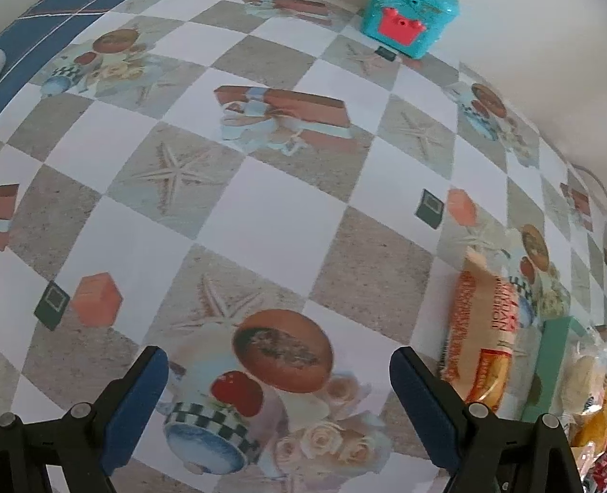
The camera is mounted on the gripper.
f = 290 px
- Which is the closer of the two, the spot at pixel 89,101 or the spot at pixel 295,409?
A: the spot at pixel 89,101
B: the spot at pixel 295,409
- B
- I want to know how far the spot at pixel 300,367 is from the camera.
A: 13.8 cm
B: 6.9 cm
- A
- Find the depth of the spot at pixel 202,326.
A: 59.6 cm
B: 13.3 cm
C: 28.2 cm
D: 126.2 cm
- B
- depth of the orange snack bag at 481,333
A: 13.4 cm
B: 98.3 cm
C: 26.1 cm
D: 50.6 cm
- A
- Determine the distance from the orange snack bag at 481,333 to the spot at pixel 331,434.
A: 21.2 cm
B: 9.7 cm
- B
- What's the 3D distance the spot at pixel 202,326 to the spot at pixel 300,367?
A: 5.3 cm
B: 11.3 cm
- A
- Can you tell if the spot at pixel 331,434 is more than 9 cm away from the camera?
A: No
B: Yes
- B
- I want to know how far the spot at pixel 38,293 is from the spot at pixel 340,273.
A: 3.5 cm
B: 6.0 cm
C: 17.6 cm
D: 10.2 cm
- C
